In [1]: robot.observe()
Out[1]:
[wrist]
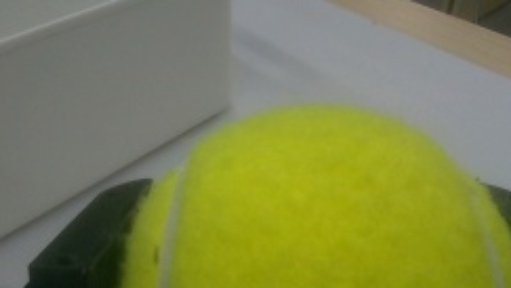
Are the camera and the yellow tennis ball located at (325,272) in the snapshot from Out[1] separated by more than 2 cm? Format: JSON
{"value": true}
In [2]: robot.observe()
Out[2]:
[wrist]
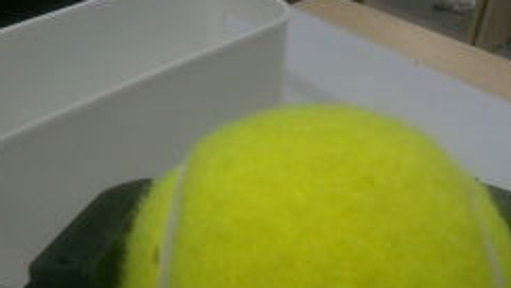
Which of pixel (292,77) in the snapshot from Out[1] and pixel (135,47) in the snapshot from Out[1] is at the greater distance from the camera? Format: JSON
{"value": "pixel (292,77) in the snapshot from Out[1]"}
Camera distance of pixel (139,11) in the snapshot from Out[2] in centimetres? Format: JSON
{"value_cm": 28.2}
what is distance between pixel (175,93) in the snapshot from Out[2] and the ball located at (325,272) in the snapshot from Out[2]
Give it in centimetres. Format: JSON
{"value_cm": 16.8}
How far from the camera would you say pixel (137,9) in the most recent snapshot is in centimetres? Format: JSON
{"value_cm": 28.0}
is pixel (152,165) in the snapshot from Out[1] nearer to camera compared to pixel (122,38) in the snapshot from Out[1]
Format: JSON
{"value": false}
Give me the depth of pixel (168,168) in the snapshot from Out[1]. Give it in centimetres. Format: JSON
{"value_cm": 25.9}
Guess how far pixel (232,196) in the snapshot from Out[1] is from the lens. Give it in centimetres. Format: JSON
{"value_cm": 6.2}
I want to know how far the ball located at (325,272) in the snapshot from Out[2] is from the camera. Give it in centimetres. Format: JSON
{"value_cm": 5.3}
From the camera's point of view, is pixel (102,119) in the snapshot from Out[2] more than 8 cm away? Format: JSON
{"value": true}
